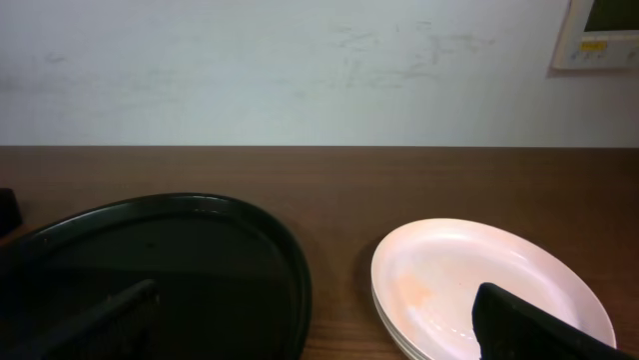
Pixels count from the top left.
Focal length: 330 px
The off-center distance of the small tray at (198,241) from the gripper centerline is 5.6 inches left.
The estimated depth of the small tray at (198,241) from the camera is 15.2 inches.
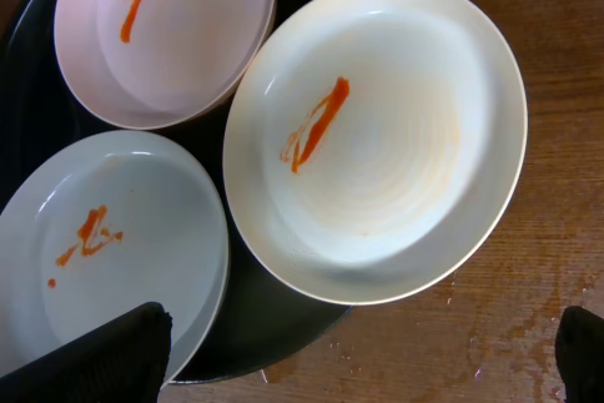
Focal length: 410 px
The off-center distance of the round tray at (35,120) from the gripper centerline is 10.7 inches left.
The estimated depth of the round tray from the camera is 13.1 inches.
